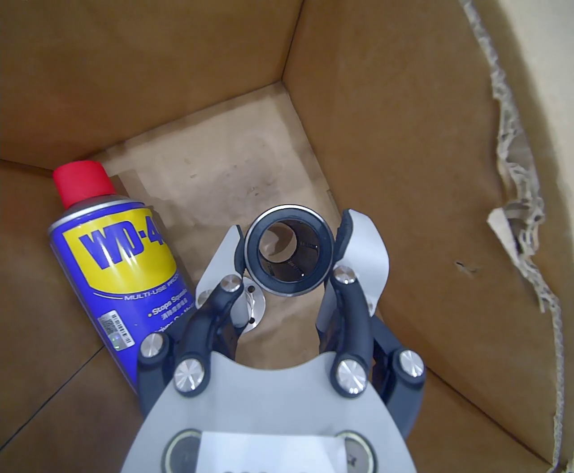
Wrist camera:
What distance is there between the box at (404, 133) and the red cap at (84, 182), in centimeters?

19.7

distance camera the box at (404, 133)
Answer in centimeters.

10.2

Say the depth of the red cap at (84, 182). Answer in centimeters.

13.6

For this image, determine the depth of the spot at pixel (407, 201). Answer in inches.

4.7

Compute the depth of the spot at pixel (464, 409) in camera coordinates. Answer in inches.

5.4

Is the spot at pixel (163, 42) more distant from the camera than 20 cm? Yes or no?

no

